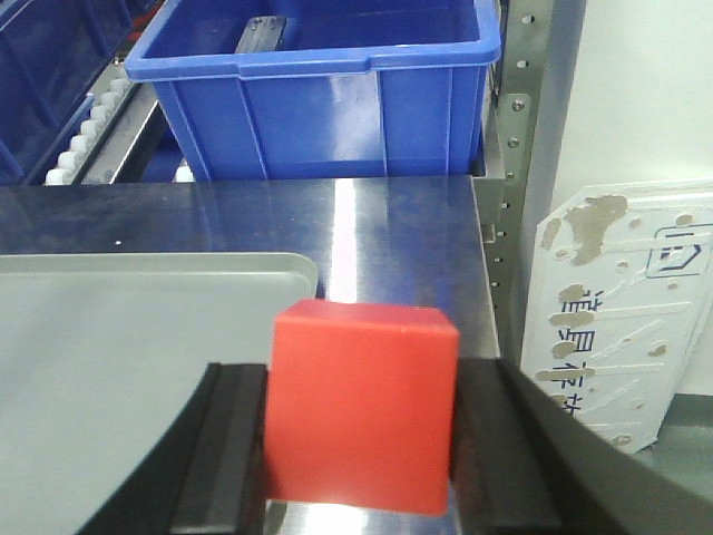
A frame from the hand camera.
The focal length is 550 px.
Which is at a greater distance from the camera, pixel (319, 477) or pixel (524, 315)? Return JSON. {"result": "pixel (524, 315)"}
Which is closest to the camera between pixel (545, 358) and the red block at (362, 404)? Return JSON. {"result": "red block at (362, 404)"}
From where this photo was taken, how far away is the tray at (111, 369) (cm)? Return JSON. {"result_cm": 40.7}
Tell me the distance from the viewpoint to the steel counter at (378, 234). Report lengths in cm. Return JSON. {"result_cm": 51.6}
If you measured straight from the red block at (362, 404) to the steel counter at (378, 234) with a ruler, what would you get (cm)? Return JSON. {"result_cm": 42.0}
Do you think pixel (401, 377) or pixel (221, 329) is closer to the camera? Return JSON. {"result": "pixel (401, 377)"}
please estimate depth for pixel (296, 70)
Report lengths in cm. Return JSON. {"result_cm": 50.6}
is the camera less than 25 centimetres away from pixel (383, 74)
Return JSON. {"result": false}
